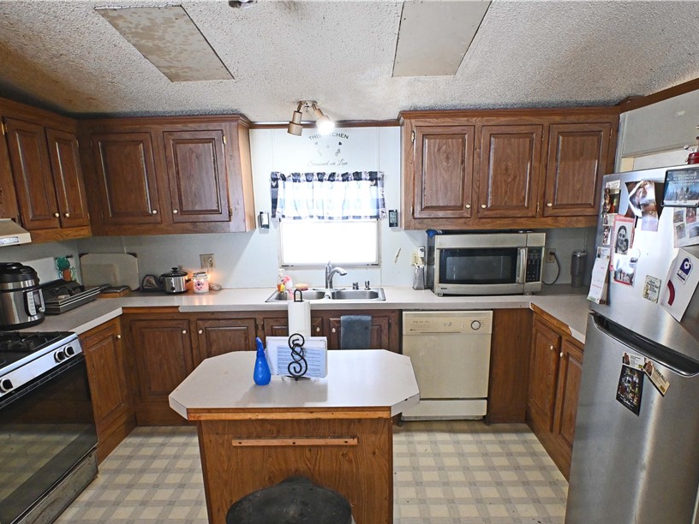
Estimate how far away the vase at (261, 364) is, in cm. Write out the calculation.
Edge pixels: (259, 337), (259, 386)
Real size ≈ 19.3 cm
Size in the image = 386 - 337 = 49 px
Focal length ≈ 470 px
Distance from the camera = focal length · real size / size in the image = 470 · 19.3 / 49 = 185.1 cm
